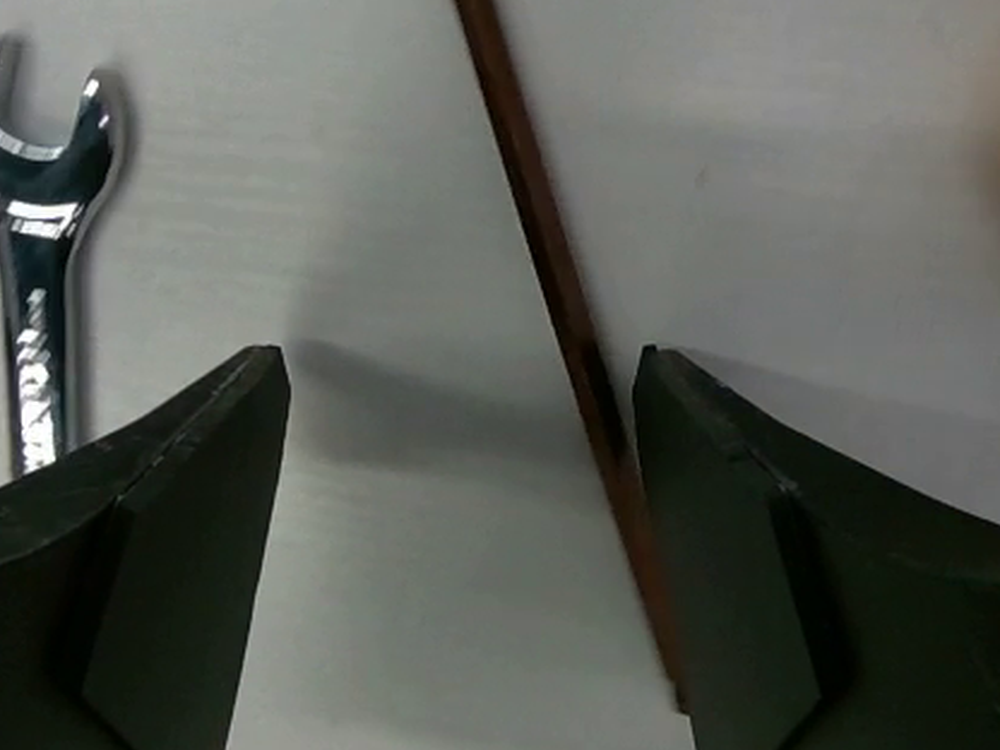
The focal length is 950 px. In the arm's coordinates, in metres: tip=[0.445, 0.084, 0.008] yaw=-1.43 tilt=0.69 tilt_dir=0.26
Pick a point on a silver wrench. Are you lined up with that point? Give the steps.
Silver wrench: at (39, 193)
Going straight down, the gripper lands at: (459, 360)
Offset right in the picture ≈ -0.067 m
Offset up in the picture ≈ 0.027 m
Picture right, in the arm's axes = (cos(yaw), sin(yaw)) = (cos(-1.43), sin(-1.43)) = (0.140, -0.990)
Picture up, in the arm's axes = (-sin(yaw), cos(yaw)) = (0.990, 0.140)
Move = offset right × picture right + offset up × picture up = -0.067 × (0.140, -0.990) + 0.027 × (0.990, 0.140) = (0.017, 0.070) m
New position = tip + move = (0.445, 0.084) + (0.017, 0.070) = (0.462, 0.154) m
Length of the move = √(0.017² + 0.070²) = 0.072 m
Lined up (within 0.02 m)? 0.072 ≥ 0.02, so no
